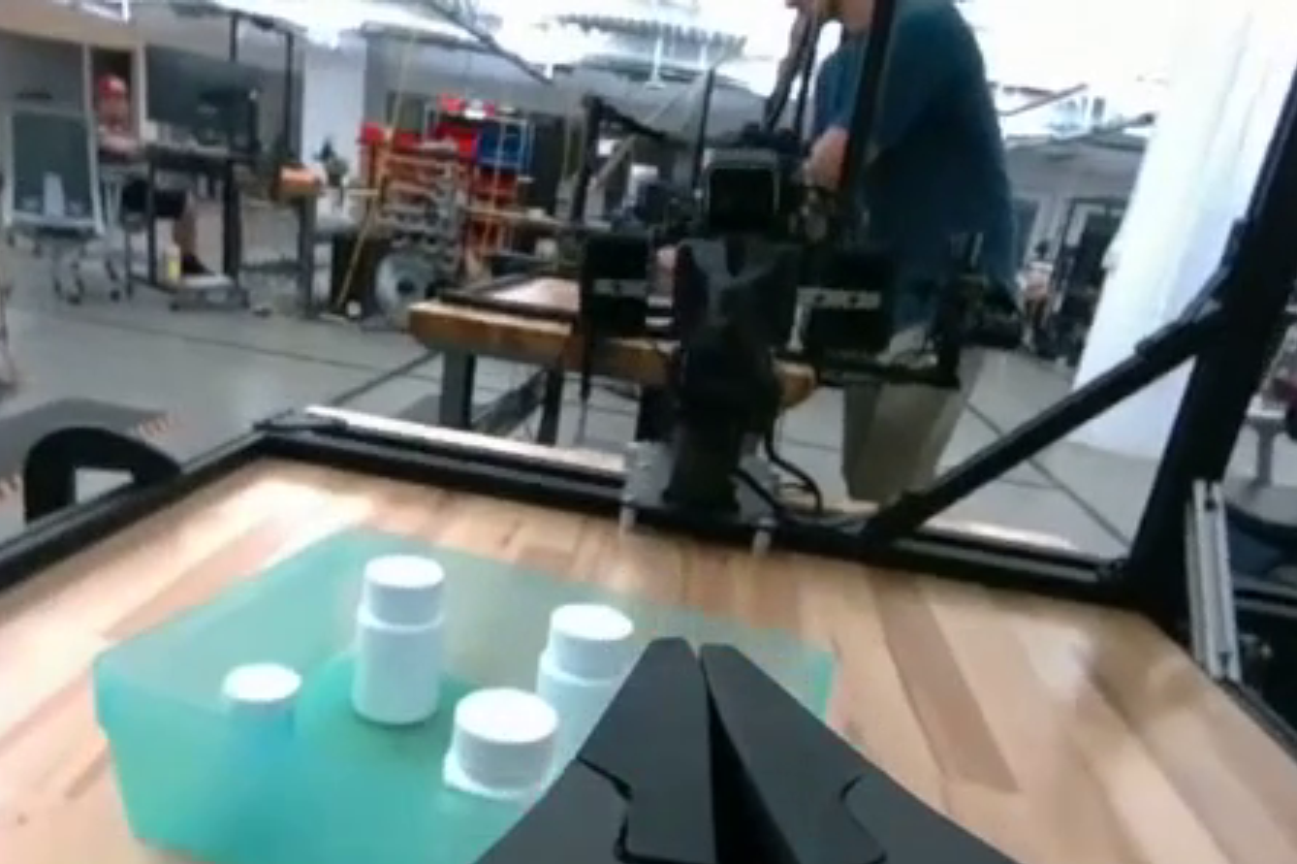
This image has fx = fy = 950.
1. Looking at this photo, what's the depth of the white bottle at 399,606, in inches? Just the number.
16.9
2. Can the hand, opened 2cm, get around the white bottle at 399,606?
no
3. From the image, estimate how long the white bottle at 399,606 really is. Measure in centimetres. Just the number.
8.0
